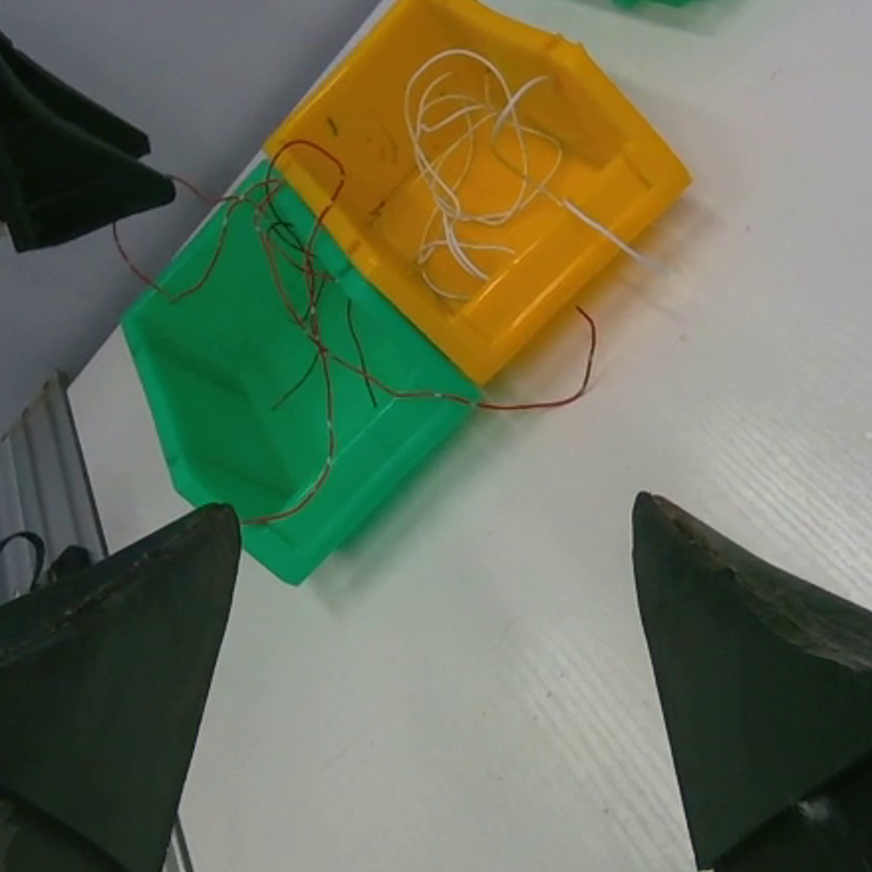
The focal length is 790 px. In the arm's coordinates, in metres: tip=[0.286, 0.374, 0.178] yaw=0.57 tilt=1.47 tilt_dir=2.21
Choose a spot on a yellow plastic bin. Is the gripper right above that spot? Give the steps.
Yellow plastic bin: at (622, 175)
Going straight down, the gripper lands at: (705, 680)
Gap right in the picture: about 0.019 m (measured in the arm's xy plane; from this camera angle, the point appears left of the landing spot)
Gap up in the picture: about 0.179 m
Picture right, in the arm's axes = (cos(yaw), sin(yaw)) = (cos(0.57), sin(0.57)) = (0.842, 0.540)
Picture up, in the arm's axes = (-sin(yaw), cos(yaw)) = (-0.540, 0.842)
Move = gap right * picture right + gap up * picture up = 0.019 * (0.842, 0.540) + 0.179 * (-0.540, 0.842) = (-0.081, 0.161) m
Goal = tip + move = (0.286, 0.374) + (-0.081, 0.161) = (0.205, 0.535) m
Distance to move = sqrt((-0.081)^2 + 0.161^2) = 0.180 m
Lined up (within 0.02 m)? 0.180 >= 0.02, so no
